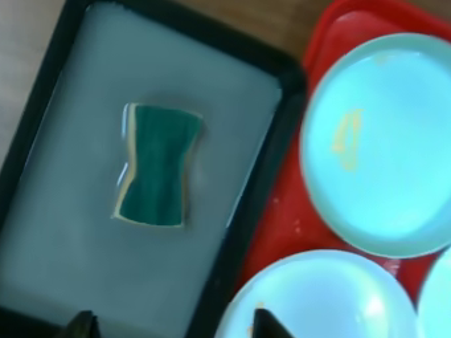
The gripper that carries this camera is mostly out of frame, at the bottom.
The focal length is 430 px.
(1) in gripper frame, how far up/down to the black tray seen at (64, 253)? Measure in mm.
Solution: Move 128 mm down.
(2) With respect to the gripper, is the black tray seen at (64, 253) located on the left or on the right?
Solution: For the black tray seen at (64, 253), it's left.
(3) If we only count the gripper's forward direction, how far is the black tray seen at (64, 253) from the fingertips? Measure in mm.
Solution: Looks like 208 mm.
